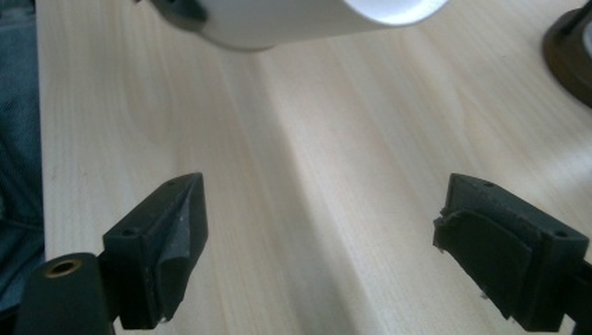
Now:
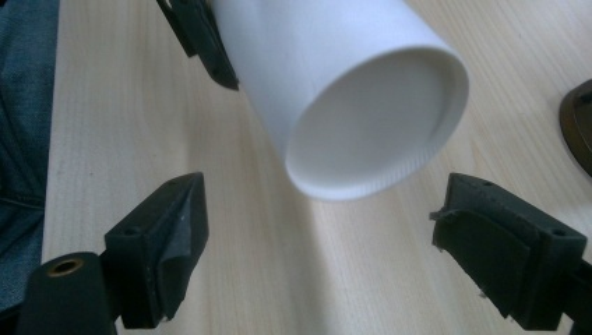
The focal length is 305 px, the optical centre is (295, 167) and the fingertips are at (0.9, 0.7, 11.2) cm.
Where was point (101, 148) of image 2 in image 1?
[91, 149]
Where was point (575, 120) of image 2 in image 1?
[559, 53]
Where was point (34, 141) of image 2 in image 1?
[32, 165]
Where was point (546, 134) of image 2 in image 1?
[532, 71]
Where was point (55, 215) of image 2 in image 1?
[54, 217]
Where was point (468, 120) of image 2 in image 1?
[449, 70]
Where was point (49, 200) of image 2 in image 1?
[47, 203]
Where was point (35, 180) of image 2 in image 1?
[39, 204]
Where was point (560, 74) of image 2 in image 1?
[536, 13]
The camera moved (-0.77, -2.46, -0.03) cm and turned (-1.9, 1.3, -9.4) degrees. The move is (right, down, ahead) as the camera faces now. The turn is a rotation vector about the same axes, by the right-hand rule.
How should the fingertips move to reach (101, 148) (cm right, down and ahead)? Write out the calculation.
Match in image 1: (91, 149)
Lens distortion: small
Corrected for the turn = (91, 149) rotated by (1.9, -1.3, 9.4) degrees = (87, 104)
Disparity in y = 104 - 148 = -44 px
Pixels from centre = 104 - 167 = -63 px
Depth = (focal length * move down - pixels from centre * move ahead) / disparity = (305 * (-2.46) - (-63) * (-0.03)) / (-44) = (-750.3 - 1.89) / (-44) = -752.19 / (-44) = 17.1 cm
Right of the camera = (x - centre x) * depth / focal length = (101 - 295) * 17.1 / 305 = -10.9 cm
Down from the camera = (y - centre y) * depth / focal length = (148 - 167) * 17.1 / 305 = -1.1 cm
Offset = (right, down, depth) - fingertips = (-10.9, -1.1, 17.1) - (0.9, 0.7, 11.2) = (-11.8, -1.8, 5.9) cm
If I closed now, would that point be between the fingertips? no
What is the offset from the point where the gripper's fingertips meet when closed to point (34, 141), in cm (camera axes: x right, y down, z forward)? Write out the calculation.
Match in image 1: (32, 165)
Lens distortion: small
Corrected for the turn = (32, 165) rotated by (1.9, -1.3, 9.4) degrees = (24, 110)
Disparity in y = 110 - 141 = -31 px
Pixels from centre = 110 - 167 = -57 px
Depth = (focal length * move down - pixels from centre * move ahead) / disparity = (305 * (-2.46) - (-57) * (-0.03)) / (-31) = (-750.3 - 1.71) / (-31) = -752.01 / (-31) = 24.3 cm
Right of the camera ≈ -21.1 cm
Down from the camera ≈ -2.1 cm
Offset = (right, down, depth) - fingertips = (-21.1, -2.1, 24.3) - (0.9, 0.7, 11.2) = (-22.0, -2.8, 13.1) cm
If I closed now, would that point be between the fingertips? no
